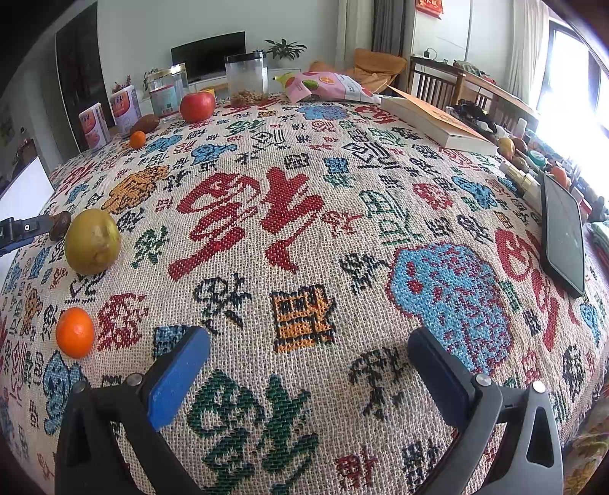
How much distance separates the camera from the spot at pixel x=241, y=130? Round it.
28 cm.
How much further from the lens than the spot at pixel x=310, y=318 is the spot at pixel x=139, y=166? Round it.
12 cm.
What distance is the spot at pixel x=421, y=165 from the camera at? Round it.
22 cm.
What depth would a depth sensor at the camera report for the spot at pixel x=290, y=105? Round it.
36 cm.
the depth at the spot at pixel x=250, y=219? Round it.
16 cm.
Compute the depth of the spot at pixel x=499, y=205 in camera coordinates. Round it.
19 cm.
